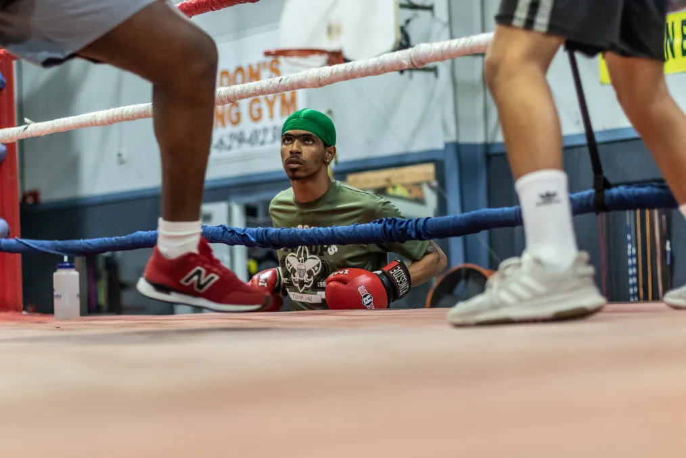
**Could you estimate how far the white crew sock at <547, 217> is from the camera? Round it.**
about 224 cm

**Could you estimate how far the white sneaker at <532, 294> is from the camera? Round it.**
about 217 cm

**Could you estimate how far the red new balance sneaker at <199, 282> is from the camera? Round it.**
about 252 cm

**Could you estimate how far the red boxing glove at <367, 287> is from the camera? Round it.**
about 362 cm

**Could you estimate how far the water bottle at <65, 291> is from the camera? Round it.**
about 342 cm

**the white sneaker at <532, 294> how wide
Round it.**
about 13 cm

